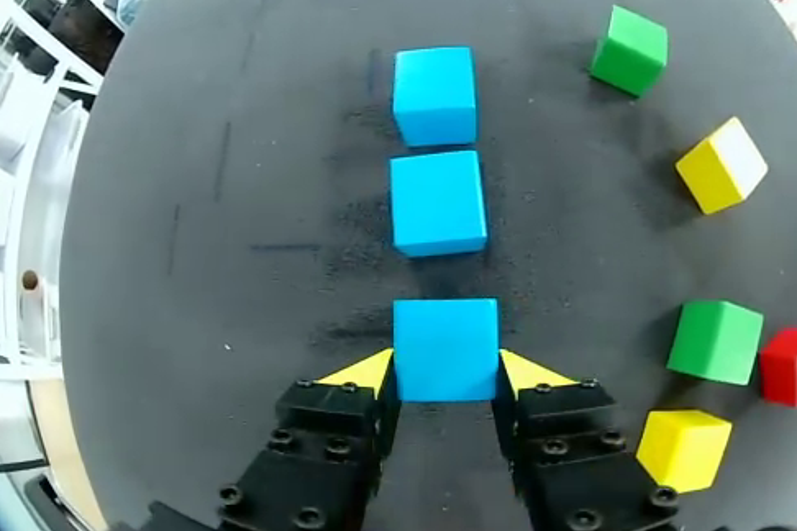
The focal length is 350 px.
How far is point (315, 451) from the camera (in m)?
0.057
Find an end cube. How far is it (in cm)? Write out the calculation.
Pixel: (446, 351)
Opposite edges: (394, 350), (499, 350)
Size in the image = 499 - 394 = 105 px
Real size ~ 3.2 cm
Depth = focal length * real size / size in the image = 350 * 3.2 / 105 = 10.7 cm
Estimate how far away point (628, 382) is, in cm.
12.0
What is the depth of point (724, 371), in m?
0.091
